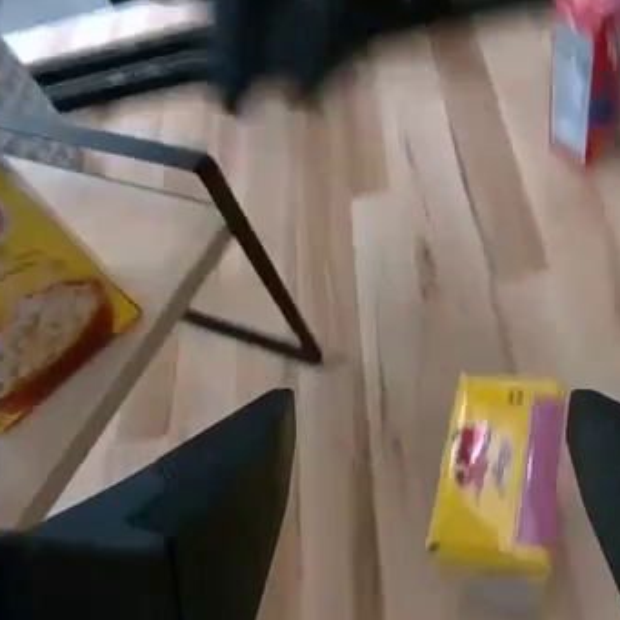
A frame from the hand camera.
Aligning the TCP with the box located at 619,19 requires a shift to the right.
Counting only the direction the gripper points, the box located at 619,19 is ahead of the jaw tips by 0.292m.
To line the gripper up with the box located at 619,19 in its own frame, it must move 0.103m up.
